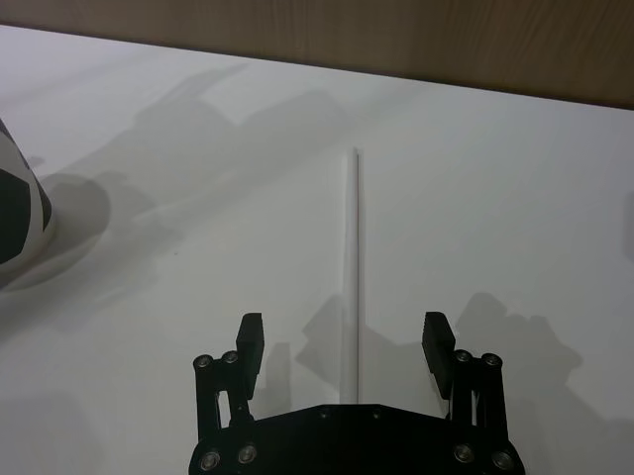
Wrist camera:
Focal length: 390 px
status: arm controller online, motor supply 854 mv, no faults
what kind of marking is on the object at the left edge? dark patches on white
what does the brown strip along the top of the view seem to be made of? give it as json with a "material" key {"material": "wood"}
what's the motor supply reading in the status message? 854 mv
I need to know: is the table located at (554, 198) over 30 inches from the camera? no
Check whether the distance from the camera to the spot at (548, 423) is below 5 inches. no
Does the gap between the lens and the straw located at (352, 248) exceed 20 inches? no
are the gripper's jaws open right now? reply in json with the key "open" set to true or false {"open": true}
